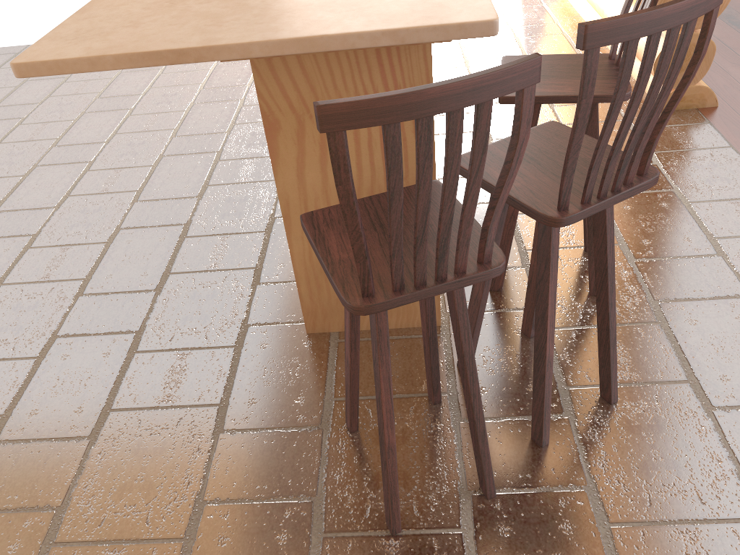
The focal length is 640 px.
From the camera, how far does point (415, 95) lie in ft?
3.38

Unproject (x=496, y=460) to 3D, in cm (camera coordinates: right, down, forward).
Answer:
(40, 58, 201)

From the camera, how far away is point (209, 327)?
8.69ft

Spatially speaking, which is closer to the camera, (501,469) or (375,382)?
(375,382)

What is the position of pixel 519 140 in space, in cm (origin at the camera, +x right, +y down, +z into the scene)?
(28, -25, 118)

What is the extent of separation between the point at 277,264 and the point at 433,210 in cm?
148

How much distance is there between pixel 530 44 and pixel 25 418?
430 centimetres

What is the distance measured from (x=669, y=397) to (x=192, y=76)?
169 inches

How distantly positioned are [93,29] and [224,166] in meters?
2.07

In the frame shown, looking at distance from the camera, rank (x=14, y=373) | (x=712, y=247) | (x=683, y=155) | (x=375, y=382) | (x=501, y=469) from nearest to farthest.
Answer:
(x=375, y=382)
(x=501, y=469)
(x=14, y=373)
(x=712, y=247)
(x=683, y=155)

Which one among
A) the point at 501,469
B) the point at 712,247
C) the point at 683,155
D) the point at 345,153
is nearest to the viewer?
the point at 345,153

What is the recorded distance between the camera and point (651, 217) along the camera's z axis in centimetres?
298

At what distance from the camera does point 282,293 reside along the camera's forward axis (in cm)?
279

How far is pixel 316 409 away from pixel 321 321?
0.40 m

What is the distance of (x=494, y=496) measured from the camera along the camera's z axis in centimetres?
191

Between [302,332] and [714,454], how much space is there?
150cm

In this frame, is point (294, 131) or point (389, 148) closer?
point (389, 148)

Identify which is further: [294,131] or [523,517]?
[294,131]

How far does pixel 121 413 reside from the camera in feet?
7.60

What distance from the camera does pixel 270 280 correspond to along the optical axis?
2.87 meters

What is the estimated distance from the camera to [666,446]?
2.00 m

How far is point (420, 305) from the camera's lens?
6.19 feet

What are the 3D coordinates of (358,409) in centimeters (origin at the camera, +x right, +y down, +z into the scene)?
(-4, 43, 207)
